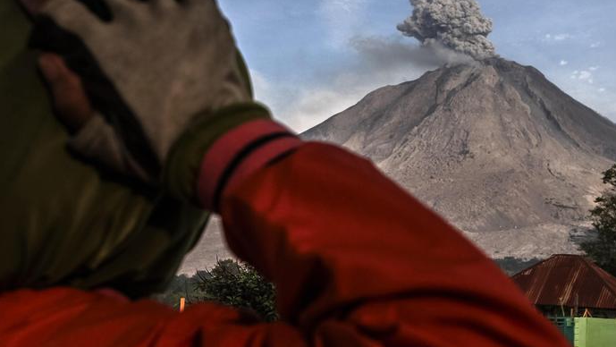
<question>Measure longest side of the red cuff. Roughly is fine.</question>
<answer>roughly 0.10 m</answer>
